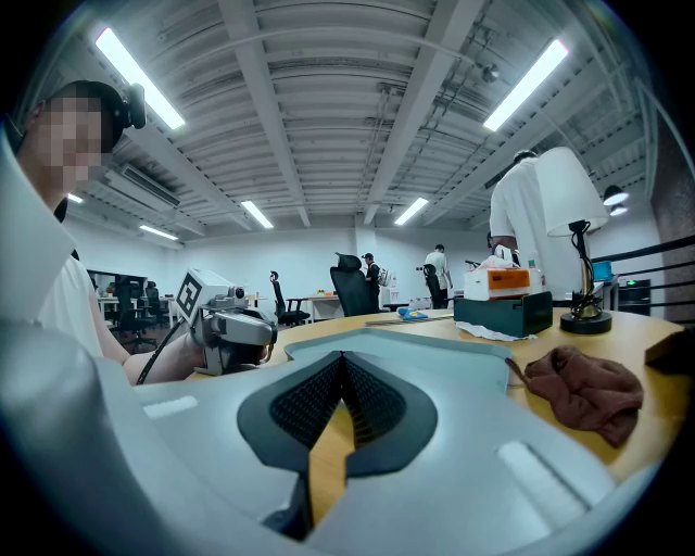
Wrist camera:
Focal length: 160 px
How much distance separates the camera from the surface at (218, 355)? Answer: From the viewpoint of this photo, the surface at (218, 355) is 19 cm away.
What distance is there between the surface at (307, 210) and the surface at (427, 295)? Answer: The vector from the surface at (307, 210) to the surface at (427, 295) has a length of 409 cm.
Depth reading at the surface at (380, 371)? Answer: The range from the camera to the surface at (380, 371) is 8 cm.
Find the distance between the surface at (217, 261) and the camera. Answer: In this image, the depth of the surface at (217, 261) is roughly 393 cm.
